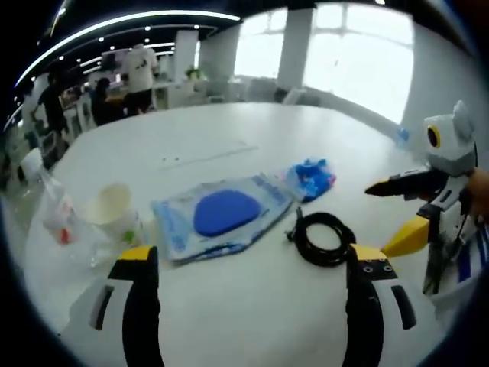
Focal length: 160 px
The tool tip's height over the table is 9 cm.
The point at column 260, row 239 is 0 cm above the table.
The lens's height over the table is 20 cm.
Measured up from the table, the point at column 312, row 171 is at 3 cm.
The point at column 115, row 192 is 8 cm above the table.
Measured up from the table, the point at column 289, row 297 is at 0 cm.
